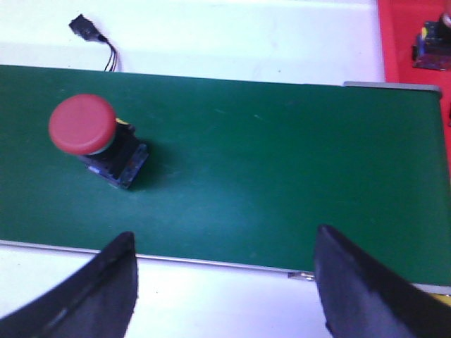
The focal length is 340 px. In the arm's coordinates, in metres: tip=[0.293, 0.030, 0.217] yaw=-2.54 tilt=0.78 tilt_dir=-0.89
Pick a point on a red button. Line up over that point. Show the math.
Red button: at (82, 124)
Spot straight below the gripper: (248, 291)
Offset right in the picture ≈ -0.082 m
Offset up in the picture ≈ 0.079 m
Picture right, in the arm's axes = (cos(yaw), sin(yaw)) = (cos(-2.54), sin(-2.54)) = (-0.824, -0.566)
Picture up, in the arm's axes = (-sin(yaw), cos(yaw)) = (0.566, -0.824)
Move = offset right × picture right + offset up × picture up = -0.082 × (-0.824, -0.566) + 0.079 × (0.566, -0.824) = (0.112, -0.019) m
Goal = tip + move = (0.293, 0.030) + (0.112, -0.019) = (0.405, 0.011) m
Length of the move = √(0.112² + (-0.019)²) = 0.114 m
Lined up already (within 0.02 m)? 0.114 ≥ 0.02, so no
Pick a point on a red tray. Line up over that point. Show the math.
Red tray: at (403, 17)
Spot straight below the gripper: (248, 291)
Offset right in the picture ≈ 0.187 m
Offset up in the picture ≈ 0.277 m
Picture right, in the arm's axes = (cos(yaw), sin(yaw)) = (cos(-2.54), sin(-2.54)) = (-0.824, -0.566)
Picture up, in the arm's axes = (-sin(yaw), cos(yaw)) = (0.566, -0.824)
Move = offset right × picture right + offset up × picture up = 0.187 × (-0.824, -0.566) + 0.277 × (0.566, -0.824) = (0.003, -0.334) m
Goal = tip + move = (0.293, 0.030) + (0.003, -0.334) = (0.296, -0.304) m
Length of the move = √(0.003² + (-0.334)²) = 0.334 m
Lined up already (within 0.02 m)? 0.334 ≥ 0.02, so no
